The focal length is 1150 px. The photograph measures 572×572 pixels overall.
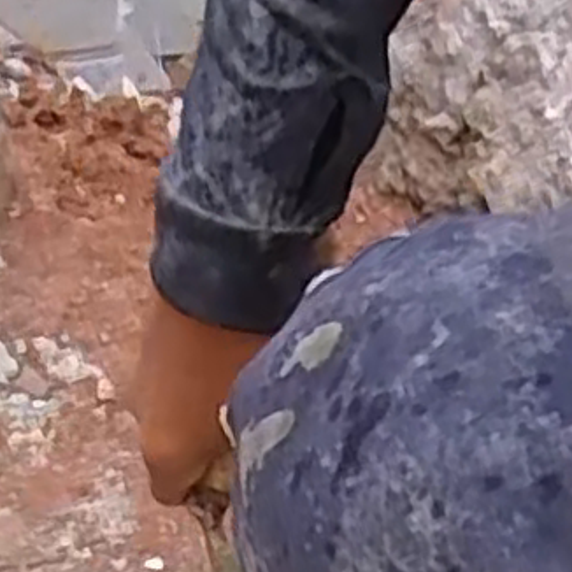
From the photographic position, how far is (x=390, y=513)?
216 mm

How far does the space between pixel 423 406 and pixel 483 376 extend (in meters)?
0.012

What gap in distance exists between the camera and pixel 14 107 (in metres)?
1.288

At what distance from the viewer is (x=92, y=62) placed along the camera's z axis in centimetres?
179.4

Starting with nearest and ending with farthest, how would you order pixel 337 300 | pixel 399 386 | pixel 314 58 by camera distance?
pixel 399 386 → pixel 337 300 → pixel 314 58

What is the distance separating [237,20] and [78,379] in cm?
44.4

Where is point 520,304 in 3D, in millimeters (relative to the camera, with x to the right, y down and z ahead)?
(45, 4, 223)

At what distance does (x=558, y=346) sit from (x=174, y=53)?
2.212 metres

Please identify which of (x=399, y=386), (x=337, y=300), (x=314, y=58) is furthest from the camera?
(x=314, y=58)

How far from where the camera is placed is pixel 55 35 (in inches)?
68.65

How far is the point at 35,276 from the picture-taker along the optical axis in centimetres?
85.4

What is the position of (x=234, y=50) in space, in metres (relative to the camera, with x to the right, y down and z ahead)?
(-0.017, -0.074, 0.374)

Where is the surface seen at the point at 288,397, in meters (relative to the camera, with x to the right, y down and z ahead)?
(0.001, 0.024, 0.247)

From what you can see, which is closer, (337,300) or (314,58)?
(337,300)

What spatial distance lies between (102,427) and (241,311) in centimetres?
38.0

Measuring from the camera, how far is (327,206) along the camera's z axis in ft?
1.302

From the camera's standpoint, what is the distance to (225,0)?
0.376 meters

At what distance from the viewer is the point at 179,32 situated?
8.451 feet

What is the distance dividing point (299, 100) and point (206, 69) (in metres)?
0.035

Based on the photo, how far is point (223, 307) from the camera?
39.1 centimetres

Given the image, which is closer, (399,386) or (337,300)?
(399,386)

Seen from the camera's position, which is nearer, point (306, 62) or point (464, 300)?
point (464, 300)

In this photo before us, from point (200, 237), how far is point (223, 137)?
0.111 ft
